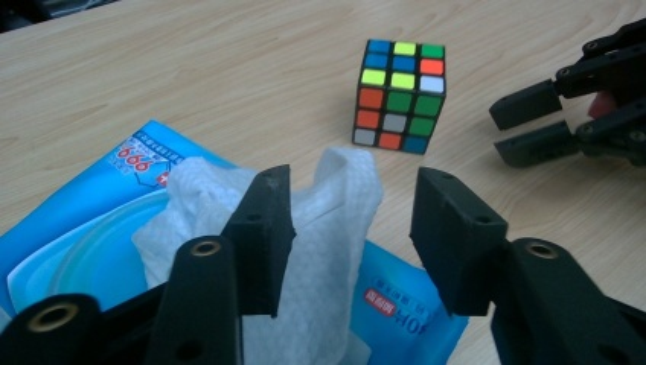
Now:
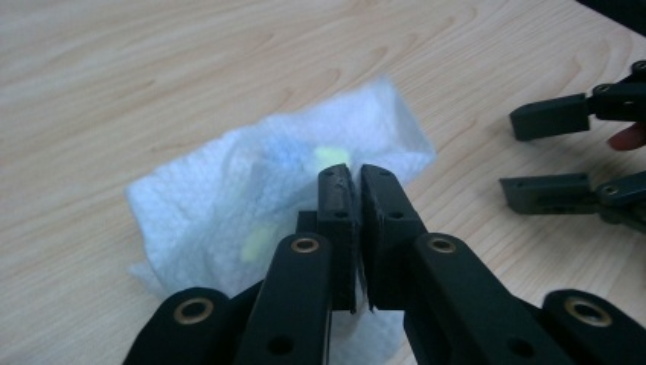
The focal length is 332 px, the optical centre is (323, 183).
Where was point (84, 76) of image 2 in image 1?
[234, 36]
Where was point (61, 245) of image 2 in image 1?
[239, 117]
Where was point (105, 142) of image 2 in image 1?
[254, 69]
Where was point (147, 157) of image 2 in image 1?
[280, 76]
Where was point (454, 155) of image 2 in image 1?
[485, 74]
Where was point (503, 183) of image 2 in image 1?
moved
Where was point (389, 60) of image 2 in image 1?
[437, 20]
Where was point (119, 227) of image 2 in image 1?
[270, 109]
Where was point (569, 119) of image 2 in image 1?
moved
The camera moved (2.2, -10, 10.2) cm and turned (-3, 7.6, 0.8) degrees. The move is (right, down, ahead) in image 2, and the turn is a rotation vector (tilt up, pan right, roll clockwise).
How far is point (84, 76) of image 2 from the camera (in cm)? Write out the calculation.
In image 1: (234, 36)
Lens distortion: small
Without the rotation = (234, 36) rotated by (3, -7.6, -0.8) degrees = (179, 9)
Parallax in x = 179 - 84 = 95 px
Pixels from centre = 179 - 323 = -144 px
Depth = (focal length * move right - pixels from centre * move ahead) / parallax = (332 * 2.2 - (-144) * 10.2) / 95 = (730.4 - (-1468.8)) / 95 = 2199.2 / 95 = 23.1 cm
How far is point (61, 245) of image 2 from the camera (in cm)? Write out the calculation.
In image 1: (239, 117)
Lens distortion: small
Without the rotation = (239, 117) rotated by (3, -7.6, -0.8) degrees = (188, 97)
Parallax in y = 97 - 245 = -148 px
Pixels from centre = 97 - 183 = -86 px
Depth = (focal length * move down - pixels from centre * move ahead) / parallax = (332 * (-10) - (-86) * 10.2) / (-148) = (-3320 - (-877.2)) / (-148) = -2442.8 / (-148) = 16.5 cm
